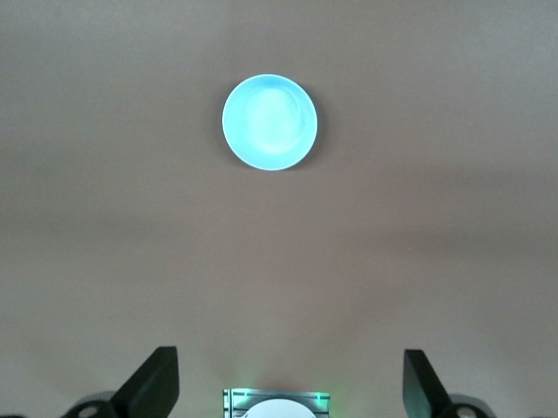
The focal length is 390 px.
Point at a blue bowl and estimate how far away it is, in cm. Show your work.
Location: (270, 117)
Edges: (269, 74), (269, 169)
Size in the image = 169 - 74 = 95 px
True size ≈ 12.3 cm
Depth = focal length · true size / size in the image = 390 · 12.3 / 95 = 50.5 cm
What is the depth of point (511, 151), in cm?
54.8
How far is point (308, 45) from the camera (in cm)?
49.4
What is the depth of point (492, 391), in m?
0.710
